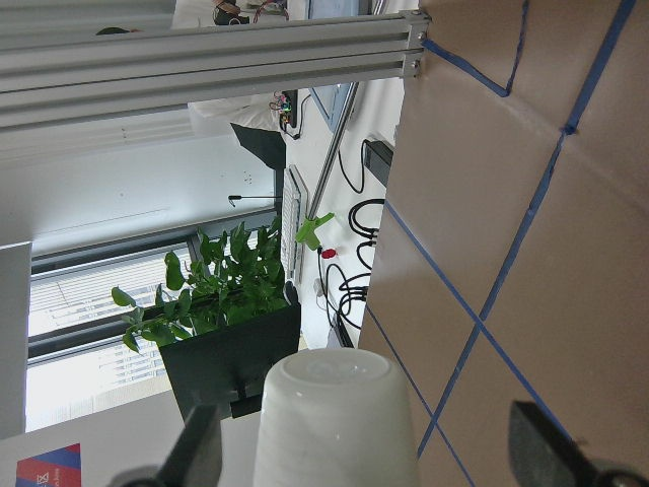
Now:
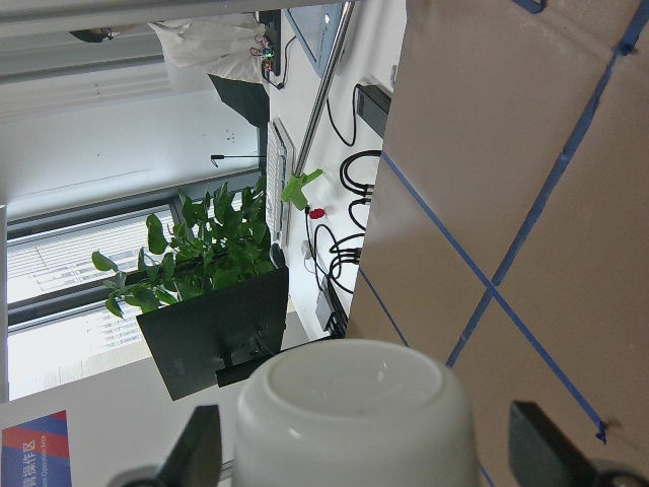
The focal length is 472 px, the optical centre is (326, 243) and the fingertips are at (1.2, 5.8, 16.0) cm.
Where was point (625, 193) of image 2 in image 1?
[577, 243]
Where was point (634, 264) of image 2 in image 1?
[589, 302]
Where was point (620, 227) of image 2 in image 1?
[576, 271]
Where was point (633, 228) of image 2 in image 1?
[586, 272]
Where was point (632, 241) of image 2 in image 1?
[586, 283]
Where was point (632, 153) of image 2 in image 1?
[580, 211]
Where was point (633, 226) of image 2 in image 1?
[585, 271]
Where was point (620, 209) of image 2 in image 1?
[575, 256]
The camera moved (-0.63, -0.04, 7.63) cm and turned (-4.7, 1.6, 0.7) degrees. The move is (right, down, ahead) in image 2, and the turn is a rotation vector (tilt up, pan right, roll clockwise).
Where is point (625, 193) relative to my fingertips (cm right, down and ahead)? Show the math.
Match in image 1: (577, 243)
Lens distortion: small
Corrected for the turn = (577, 243) rotated by (4.7, -1.6, -0.7) degrees = (561, 202)
Parallax in x = 561 - 625 = -64 px
Pixels from centre = 561 - 326 = 235 px
Depth = (focal length × move right - pixels from centre × move ahead) / parallax = (472 × (-0.63) - 235 × 7.63) / (-64) = (-297.36 - 1793.05) / (-64) = -2090.41 / (-64) = 32.7 cm
Right of the camera = (x - centre x) × depth / focal length = (625 - 326) × 32.7 / 472 = 20.7 cm
Down from the camera = (y - centre y) × depth / focal length = (193 - 243) × 32.7 / 472 = -3.5 cm
Offset = (right, down, depth) - fingertips = (20.7, -3.5, 32.7) - (1.2, 5.8, 16.0) = (19.5, -9.3, 16.7) cm
If I closed now, would that point be between the fingertips? no
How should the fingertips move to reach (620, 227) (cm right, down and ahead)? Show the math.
Match in image 1: (576, 271)
Lens distortion: small
Corrected for the turn = (576, 271) rotated by (4.7, -1.6, -0.7) degrees = (559, 229)
Parallax in x = 559 - 620 = -61 px
Pixels from centre = 559 - 326 = 233 px
Depth = (focal length × move right - pixels from centre × move ahead) / parallax = (472 × (-0.63) - 233 × 7.63) / (-61) = (-297.36 - 1777.79) / (-61) = -2075.15 / (-61) = 34.0 cm
Right of the camera = (x - centre x) × depth / focal length = (620 - 326) × 34.0 / 472 = 21.2 cm
Down from the camera = (y - centre y) × depth / focal length = (227 - 243) × 34.0 / 472 = -1.2 cm
Offset = (right, down, depth) - fingertips = (21.2, -1.2, 34.0) - (1.2, 5.8, 16.0) = (20.0, -7.0, 18.0) cm
If I closed now, would that point be between the fingertips? no
